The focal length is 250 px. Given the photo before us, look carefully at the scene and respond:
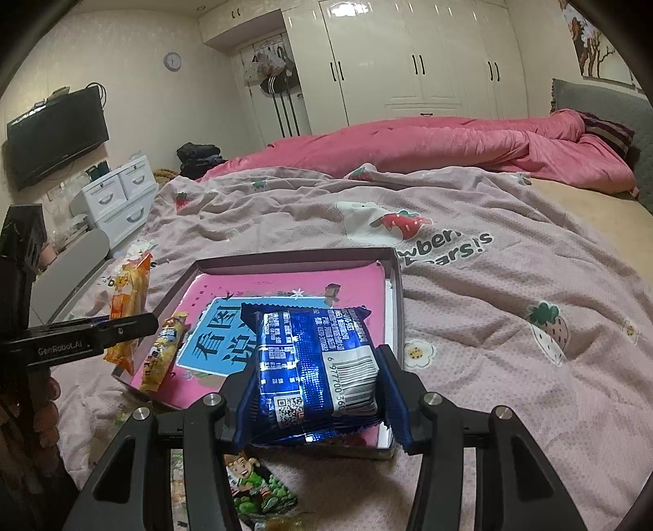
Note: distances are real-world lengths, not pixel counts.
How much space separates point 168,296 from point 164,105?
7.706 feet

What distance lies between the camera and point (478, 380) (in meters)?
0.169

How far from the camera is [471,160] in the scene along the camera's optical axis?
574 millimetres

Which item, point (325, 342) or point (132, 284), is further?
point (132, 284)

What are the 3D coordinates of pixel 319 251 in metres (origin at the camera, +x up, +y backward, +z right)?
(0.043, -0.317, -0.005)

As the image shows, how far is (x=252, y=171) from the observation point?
0.626m

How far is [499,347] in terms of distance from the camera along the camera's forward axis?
187mm

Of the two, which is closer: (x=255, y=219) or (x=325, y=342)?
(x=325, y=342)

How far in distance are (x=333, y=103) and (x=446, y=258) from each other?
2.491 metres

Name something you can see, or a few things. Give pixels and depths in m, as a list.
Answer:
- blue foil packet (316,371): 0.095 m
- pink quilt (449,143): 0.564 m
- green cartoon-print packet (257,485): 0.125 m

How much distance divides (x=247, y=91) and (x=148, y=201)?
93.25 inches

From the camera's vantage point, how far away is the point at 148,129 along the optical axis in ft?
4.581

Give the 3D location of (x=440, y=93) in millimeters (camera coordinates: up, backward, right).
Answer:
(1847, -1680, 1118)

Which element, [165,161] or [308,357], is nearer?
[308,357]

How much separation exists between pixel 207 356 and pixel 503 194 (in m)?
0.527

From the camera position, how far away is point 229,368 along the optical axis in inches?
9.01

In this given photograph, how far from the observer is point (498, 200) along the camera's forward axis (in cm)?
34.1

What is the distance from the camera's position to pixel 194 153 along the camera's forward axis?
1757mm
